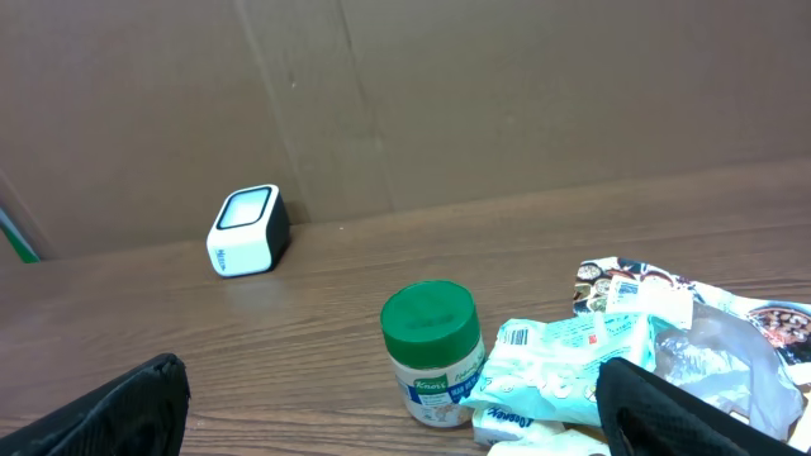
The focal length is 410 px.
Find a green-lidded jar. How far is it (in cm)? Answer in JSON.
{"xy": [428, 318], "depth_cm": 27.0}
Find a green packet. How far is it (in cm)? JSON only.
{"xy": [536, 381], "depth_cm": 24.1}
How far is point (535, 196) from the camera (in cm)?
58.6
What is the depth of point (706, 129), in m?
0.524
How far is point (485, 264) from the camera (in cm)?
46.3
